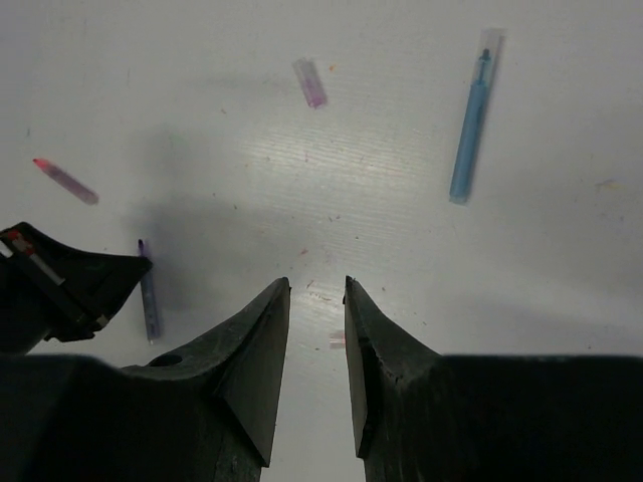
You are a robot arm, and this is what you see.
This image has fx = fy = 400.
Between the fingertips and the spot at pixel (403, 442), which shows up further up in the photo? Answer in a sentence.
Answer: The fingertips are further up in the photo.
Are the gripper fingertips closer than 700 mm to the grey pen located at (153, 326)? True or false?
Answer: True.
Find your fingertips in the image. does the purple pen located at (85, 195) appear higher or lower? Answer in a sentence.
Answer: The purple pen located at (85, 195) is higher in the image.
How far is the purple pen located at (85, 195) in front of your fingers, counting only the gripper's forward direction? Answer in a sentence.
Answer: The forward distance from the fingertips along the gripper's axis to the purple pen located at (85, 195) is 228 mm.
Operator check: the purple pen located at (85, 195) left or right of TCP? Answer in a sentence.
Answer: The purple pen located at (85, 195) lies to the gripper's left.
